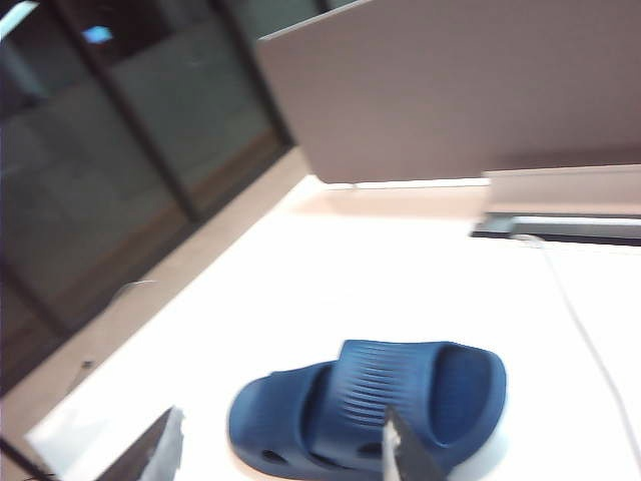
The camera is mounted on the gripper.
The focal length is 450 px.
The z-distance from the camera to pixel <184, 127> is 132.5 inches.
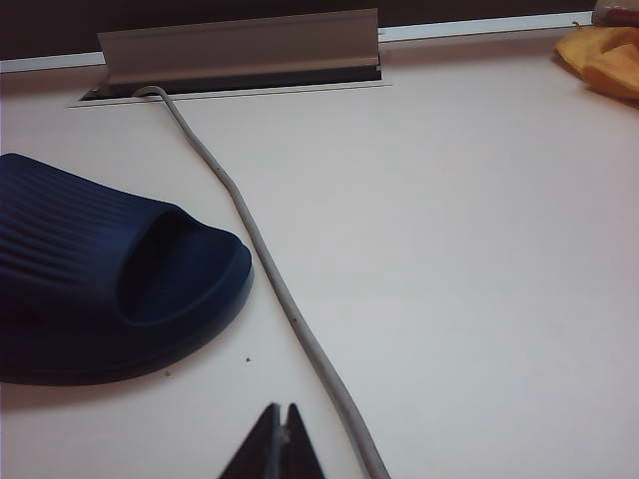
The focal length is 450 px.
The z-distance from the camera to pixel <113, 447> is 8.3 inches.
